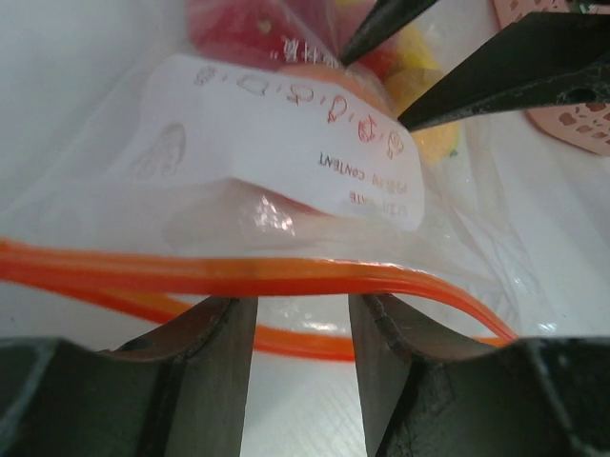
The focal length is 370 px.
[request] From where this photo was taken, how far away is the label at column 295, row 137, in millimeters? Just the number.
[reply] 127
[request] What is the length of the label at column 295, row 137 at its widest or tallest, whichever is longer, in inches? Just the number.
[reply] 4.4
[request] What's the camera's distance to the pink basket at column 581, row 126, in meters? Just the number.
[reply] 0.337
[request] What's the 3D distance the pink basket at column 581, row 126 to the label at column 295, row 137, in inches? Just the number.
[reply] 13.3
